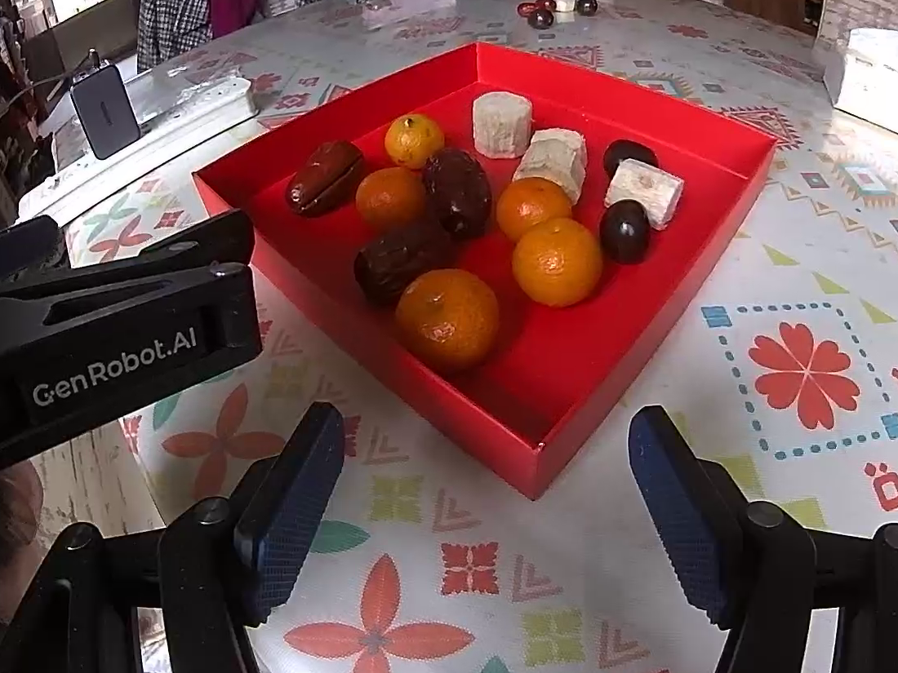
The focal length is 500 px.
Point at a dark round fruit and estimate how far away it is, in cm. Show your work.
Location: (625, 229)
Edges: (624, 200), (624, 263)
Apparent span = 263 − 200 = 63 px
Real span ≈ 2.8 cm
Depth = focal length × real span / apparent span = 500 × 2.8 / 63 = 22.2 cm
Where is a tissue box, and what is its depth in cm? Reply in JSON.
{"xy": [866, 90], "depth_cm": 33.2}
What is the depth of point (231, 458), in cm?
16.0
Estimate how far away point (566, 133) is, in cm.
27.7
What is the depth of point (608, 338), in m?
0.192
